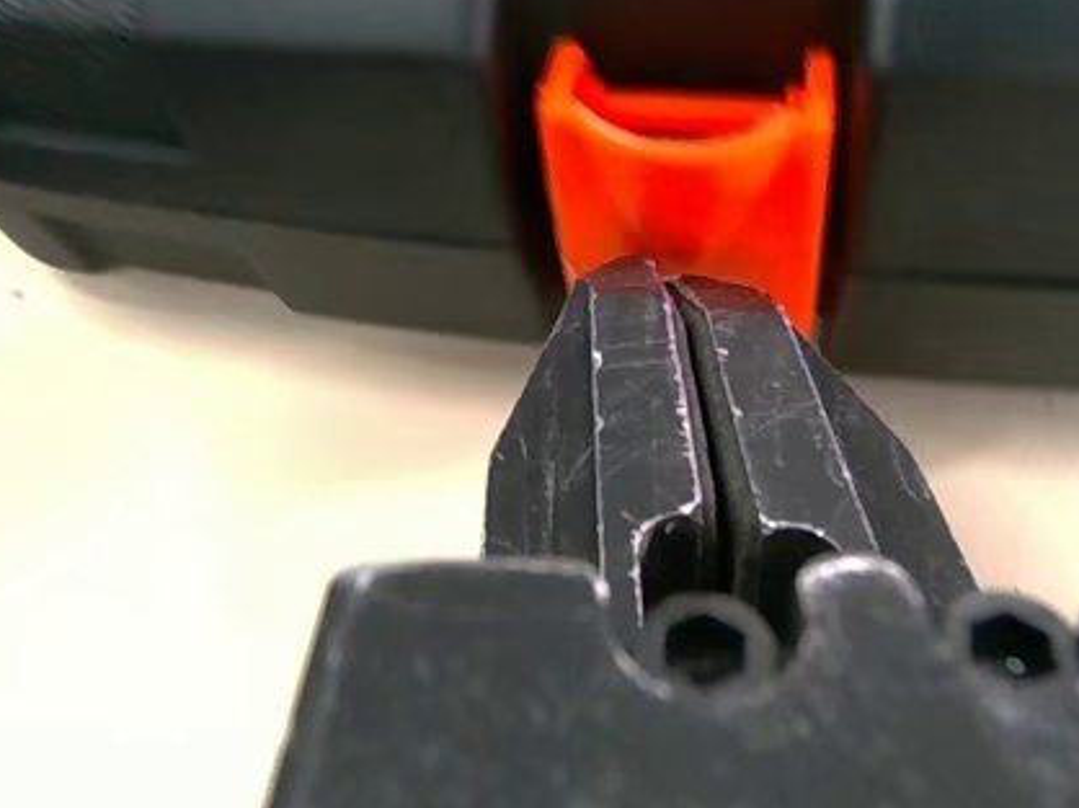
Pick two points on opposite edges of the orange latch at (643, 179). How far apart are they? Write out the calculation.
Real span ~ 2.8 cm
Edge pixels: (542, 172), (828, 193)
Span in pixels = sqrt((828 - 542)**2 + (193 - 172)**2) = 287 px
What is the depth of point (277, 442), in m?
0.15
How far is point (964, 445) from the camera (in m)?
0.13
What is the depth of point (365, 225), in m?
0.12
